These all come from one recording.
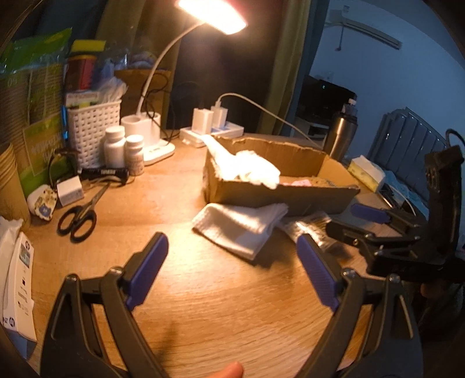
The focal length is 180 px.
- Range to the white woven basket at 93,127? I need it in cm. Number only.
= 20.8
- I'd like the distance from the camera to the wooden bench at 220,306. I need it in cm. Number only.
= 13.9
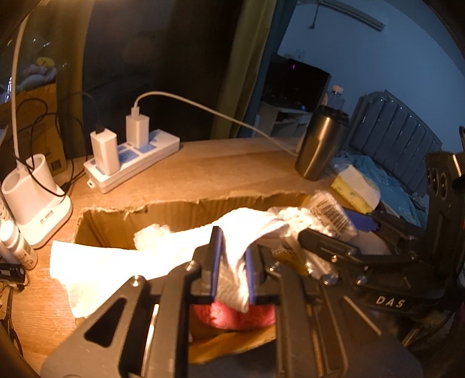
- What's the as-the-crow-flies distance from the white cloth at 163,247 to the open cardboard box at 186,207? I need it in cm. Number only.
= 4.4
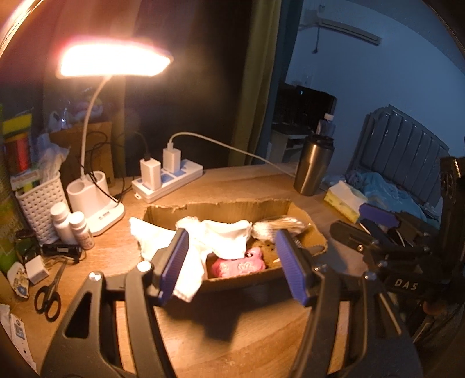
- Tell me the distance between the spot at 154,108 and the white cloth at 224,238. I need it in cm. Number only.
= 60.5
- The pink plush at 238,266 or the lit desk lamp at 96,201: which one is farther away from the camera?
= lit desk lamp
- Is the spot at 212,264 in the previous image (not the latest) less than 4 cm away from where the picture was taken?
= nope
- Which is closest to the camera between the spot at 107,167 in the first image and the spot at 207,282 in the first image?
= spot at 207,282 in the first image
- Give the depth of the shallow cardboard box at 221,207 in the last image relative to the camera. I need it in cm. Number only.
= 28.8
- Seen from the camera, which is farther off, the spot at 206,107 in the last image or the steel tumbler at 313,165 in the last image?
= spot at 206,107 in the last image
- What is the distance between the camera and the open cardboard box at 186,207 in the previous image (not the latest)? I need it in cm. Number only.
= 16.1
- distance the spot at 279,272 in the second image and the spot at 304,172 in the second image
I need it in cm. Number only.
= 34.9
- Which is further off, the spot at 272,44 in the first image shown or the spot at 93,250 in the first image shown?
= spot at 272,44 in the first image shown
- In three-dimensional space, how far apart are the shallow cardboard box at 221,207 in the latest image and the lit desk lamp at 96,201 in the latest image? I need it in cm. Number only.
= 24.1
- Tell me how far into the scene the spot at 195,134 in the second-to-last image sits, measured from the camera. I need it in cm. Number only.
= 89.2
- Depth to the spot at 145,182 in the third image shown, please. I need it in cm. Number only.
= 35.8
